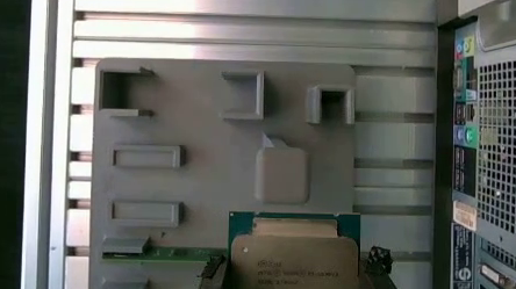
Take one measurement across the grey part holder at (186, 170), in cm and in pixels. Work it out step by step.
Physical size ≈ 21.7 cm
Edge pixels: (92, 183), (353, 189)
Apparent size = sqrt((353 - 92)^2 + (189 - 183)^2) = 261 px
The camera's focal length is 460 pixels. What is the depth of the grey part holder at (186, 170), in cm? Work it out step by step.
Depth = focal length * physical size / apparent size = 460 * 21.7 / 261 = 38.2 cm
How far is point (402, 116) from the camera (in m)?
0.40
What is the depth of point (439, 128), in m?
0.38
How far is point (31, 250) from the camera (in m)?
0.38
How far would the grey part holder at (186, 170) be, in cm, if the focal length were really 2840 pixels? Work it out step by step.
Depth = focal length * physical size / apparent size = 2840 * 21.7 / 261 = 236.1 cm
